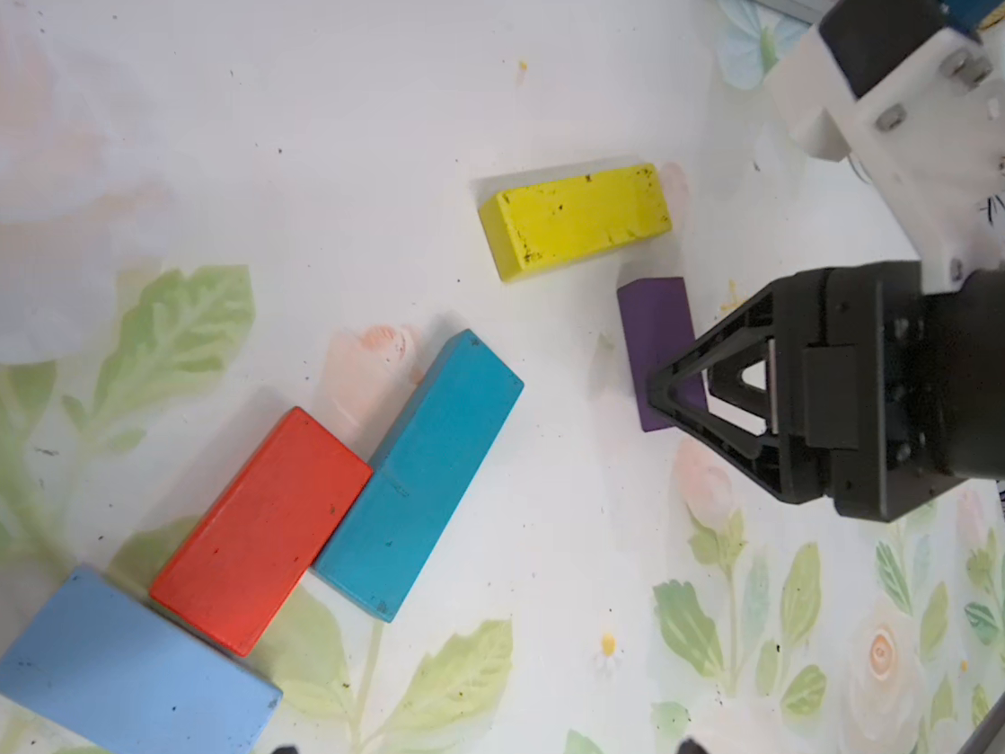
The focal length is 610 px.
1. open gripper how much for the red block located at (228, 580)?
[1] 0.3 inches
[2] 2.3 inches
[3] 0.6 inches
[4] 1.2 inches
[4]
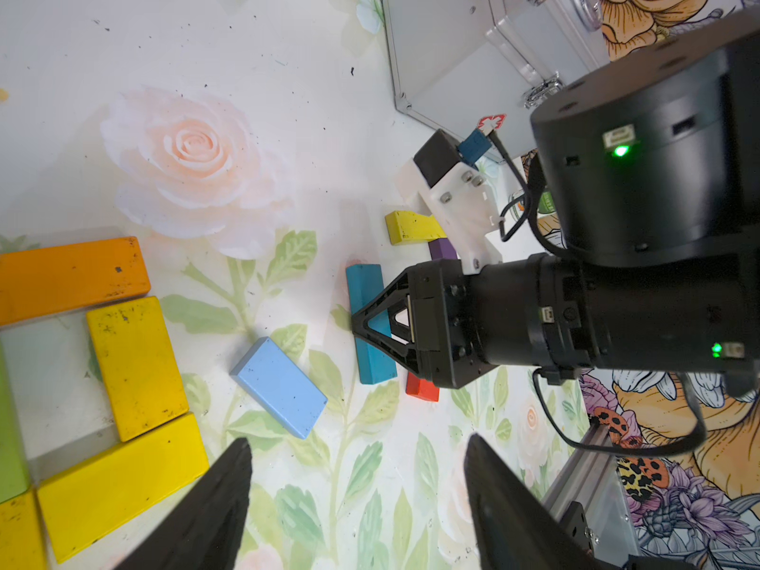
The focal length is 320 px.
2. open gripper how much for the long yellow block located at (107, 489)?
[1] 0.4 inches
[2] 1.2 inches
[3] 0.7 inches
[2]
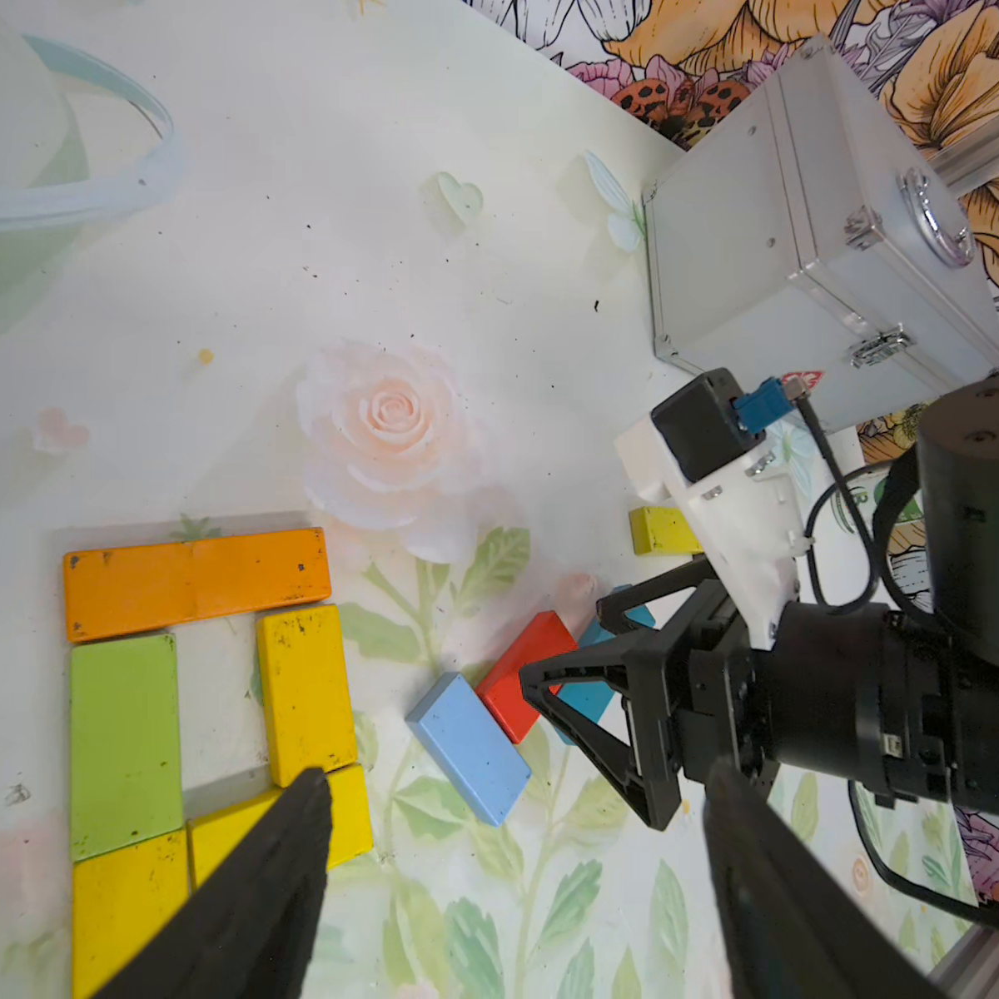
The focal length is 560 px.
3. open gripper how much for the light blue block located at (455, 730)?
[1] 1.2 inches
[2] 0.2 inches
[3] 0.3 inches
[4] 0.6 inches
[1]
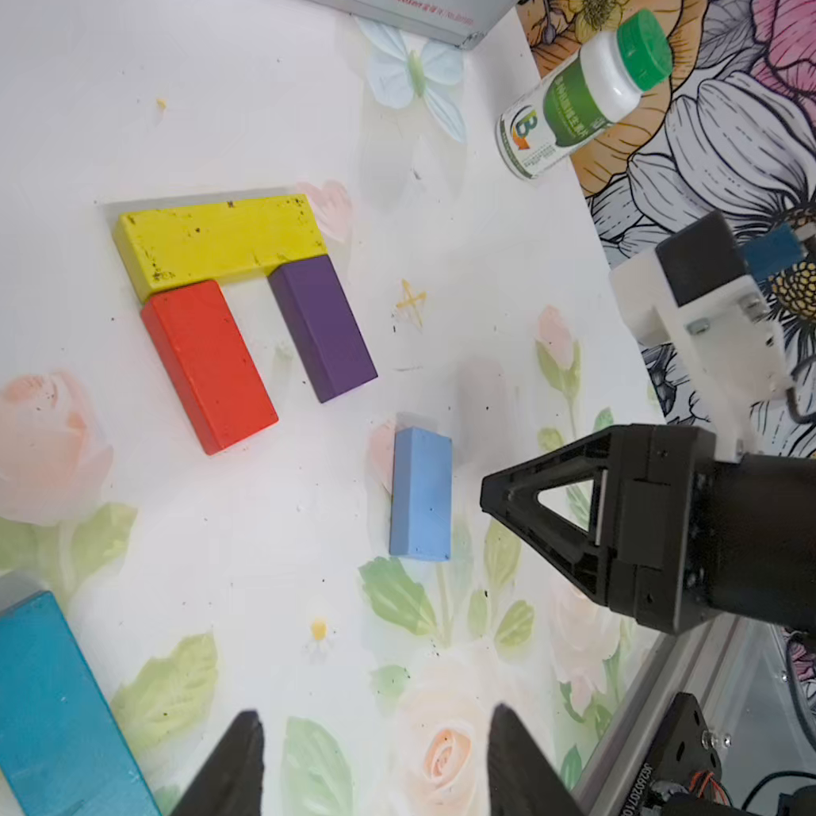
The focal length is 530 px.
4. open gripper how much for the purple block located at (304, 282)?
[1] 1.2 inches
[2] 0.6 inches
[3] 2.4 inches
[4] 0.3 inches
[1]
